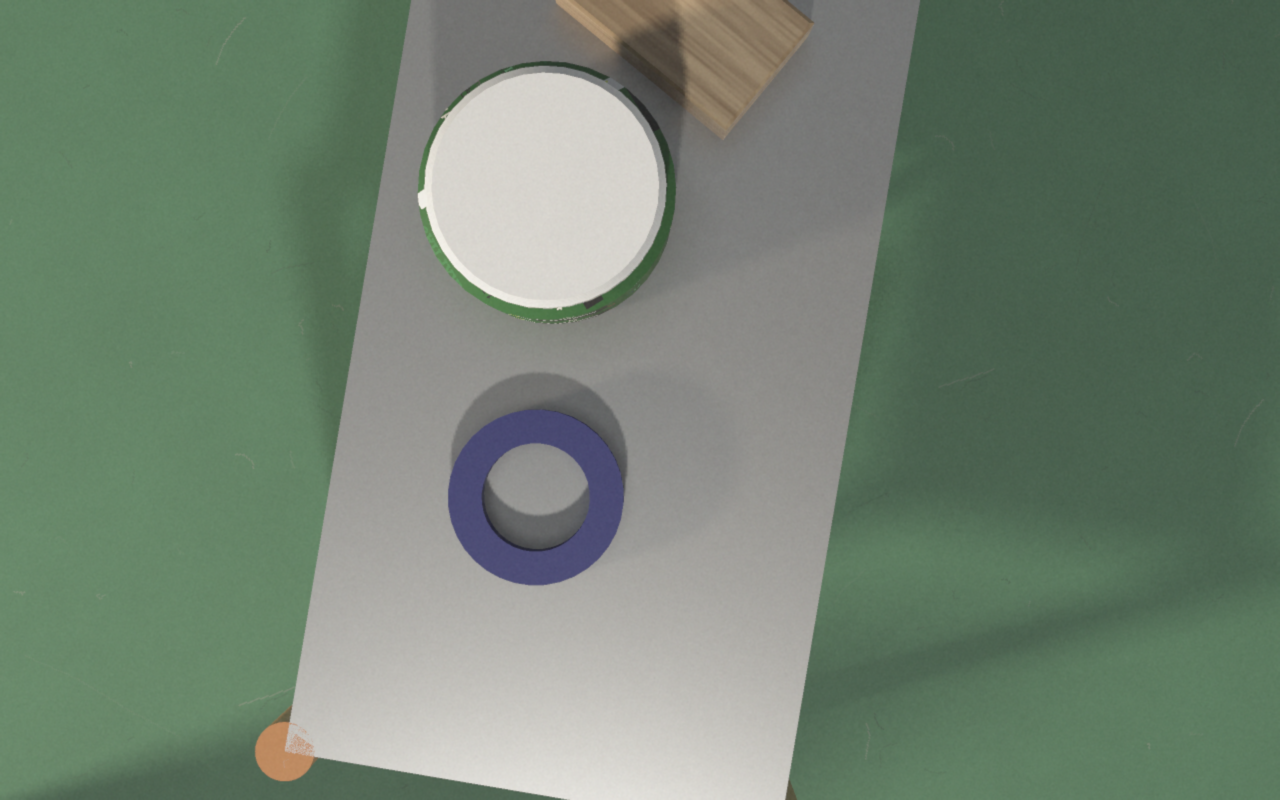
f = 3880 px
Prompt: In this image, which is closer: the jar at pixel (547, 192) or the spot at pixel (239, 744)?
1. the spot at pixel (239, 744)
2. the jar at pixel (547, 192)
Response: 2

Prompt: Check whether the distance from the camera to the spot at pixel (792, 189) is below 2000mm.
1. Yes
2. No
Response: 1

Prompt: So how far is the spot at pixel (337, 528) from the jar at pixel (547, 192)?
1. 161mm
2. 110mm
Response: 1

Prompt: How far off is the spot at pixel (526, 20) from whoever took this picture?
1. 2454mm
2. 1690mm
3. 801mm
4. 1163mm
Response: 4

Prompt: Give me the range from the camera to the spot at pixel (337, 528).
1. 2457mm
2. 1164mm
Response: 2

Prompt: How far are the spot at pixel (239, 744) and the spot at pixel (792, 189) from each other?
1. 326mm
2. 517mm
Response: 2

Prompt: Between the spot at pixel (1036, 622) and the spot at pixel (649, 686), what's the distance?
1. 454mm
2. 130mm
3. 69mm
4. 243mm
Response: 1

